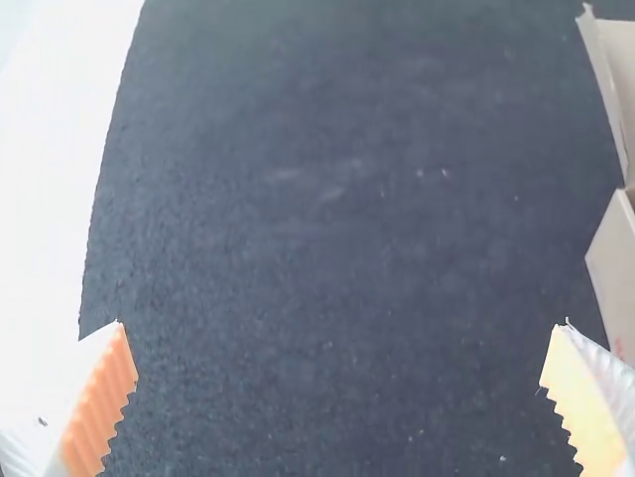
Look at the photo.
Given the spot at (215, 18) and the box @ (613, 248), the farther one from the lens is the spot at (215, 18).
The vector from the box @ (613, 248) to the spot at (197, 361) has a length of 30 centimetres.
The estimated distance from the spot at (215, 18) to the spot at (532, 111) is 38 centimetres.
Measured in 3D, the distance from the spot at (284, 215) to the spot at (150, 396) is 17 centimetres.
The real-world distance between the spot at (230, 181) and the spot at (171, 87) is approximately 16 centimetres.
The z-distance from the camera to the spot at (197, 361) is 37 centimetres.
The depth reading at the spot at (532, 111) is 46 centimetres.
